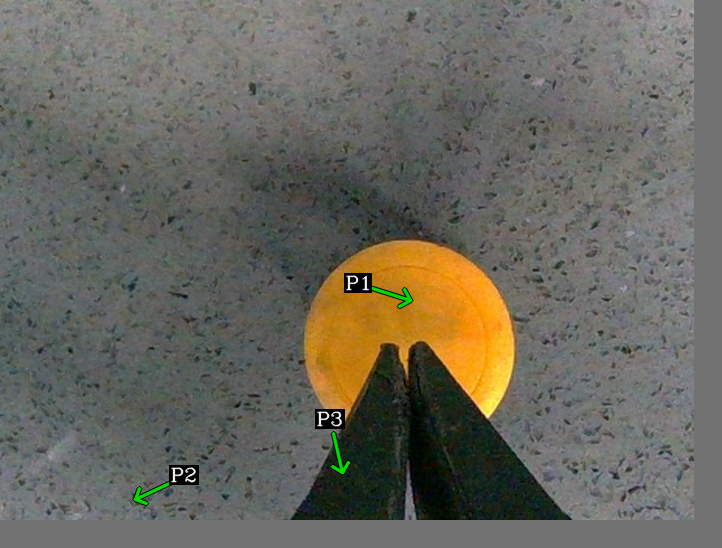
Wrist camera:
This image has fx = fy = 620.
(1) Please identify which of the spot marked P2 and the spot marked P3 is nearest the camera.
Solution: spot marked P3
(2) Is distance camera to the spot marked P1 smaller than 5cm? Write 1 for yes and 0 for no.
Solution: 0
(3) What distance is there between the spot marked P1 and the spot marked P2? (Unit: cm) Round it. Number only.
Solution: 13
